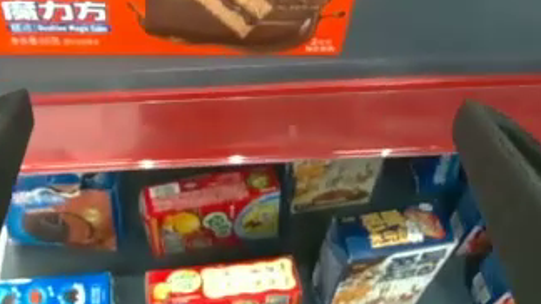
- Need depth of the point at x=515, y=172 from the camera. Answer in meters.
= 0.108
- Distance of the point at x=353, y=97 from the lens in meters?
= 0.241
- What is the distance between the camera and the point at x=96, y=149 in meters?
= 0.231
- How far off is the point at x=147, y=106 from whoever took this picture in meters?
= 0.225
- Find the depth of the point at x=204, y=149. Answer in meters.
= 0.241
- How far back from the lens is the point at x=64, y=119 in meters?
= 0.223
